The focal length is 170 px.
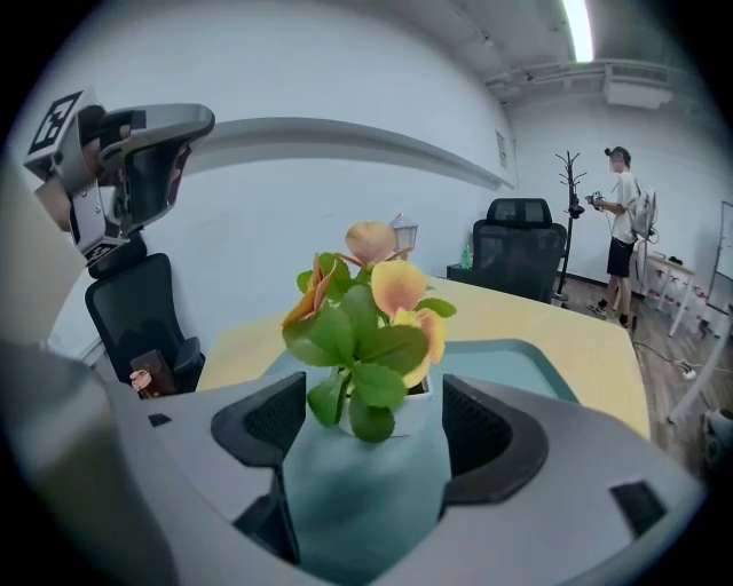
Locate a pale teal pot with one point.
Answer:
[368,486]

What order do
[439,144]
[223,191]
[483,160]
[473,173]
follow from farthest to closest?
[473,173], [483,160], [439,144], [223,191]

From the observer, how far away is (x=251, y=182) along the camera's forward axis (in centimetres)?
67.7

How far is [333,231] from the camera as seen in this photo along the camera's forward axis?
0.99 m

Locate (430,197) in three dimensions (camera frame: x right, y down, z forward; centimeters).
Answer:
(53.1, -79.8, 133.8)

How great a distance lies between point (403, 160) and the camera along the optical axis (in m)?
1.11

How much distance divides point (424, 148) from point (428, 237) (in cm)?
74.0

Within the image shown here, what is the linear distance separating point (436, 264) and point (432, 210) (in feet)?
1.70

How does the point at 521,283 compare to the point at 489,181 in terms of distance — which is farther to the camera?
the point at 489,181

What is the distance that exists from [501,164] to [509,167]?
1.452 ft

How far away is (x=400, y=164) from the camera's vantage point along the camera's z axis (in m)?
1.10

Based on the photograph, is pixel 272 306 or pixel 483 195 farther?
pixel 483 195

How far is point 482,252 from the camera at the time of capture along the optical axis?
0.89 metres

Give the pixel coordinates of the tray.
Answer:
(522, 357)

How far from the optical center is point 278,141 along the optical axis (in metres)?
0.67

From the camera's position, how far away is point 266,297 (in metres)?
0.87

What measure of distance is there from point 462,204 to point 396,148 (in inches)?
38.92

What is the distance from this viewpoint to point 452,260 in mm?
1746

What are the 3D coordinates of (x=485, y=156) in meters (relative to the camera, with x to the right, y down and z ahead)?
(1.354, -1.554, 1.472)
